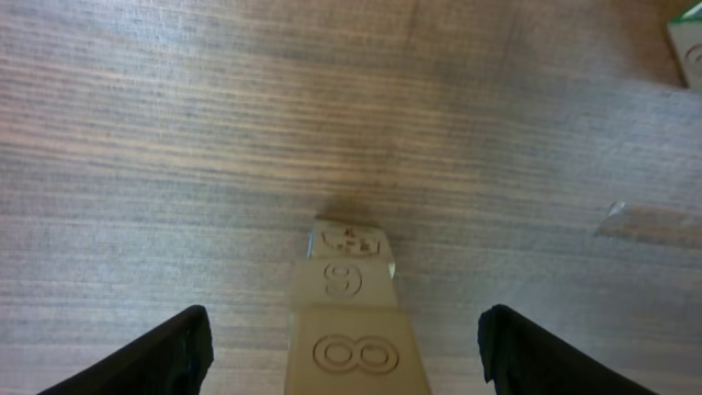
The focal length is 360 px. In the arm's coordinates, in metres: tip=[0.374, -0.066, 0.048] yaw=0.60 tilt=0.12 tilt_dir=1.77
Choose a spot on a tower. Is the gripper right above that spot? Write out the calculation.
Tower: at (340, 279)
Where the gripper would land: (348, 324)
Gap right in the image ≈ -0.002 m
Gap up in the image ≈ 0.005 m
Image right, in the arm's axes = (cos(yaw), sin(yaw)) = (cos(0.60), sin(0.60)) = (0.825, 0.565)
Image up, in the arm's axes = (-sin(yaw), cos(yaw)) = (-0.565, 0.825)
Move = gap right × image right + gap up × image up = -0.002 × (0.825, 0.565) + 0.005 × (-0.565, 0.825) = (-0.004, 0.003) m
New position = tip + move = (0.374, -0.066) + (-0.004, 0.003) = (0.370, -0.063) m
Distance to move = √((-0.004)² + 0.003²) = 0.005 m
Lined up (within 0.02 m)? 0.005 < 0.02, so yes
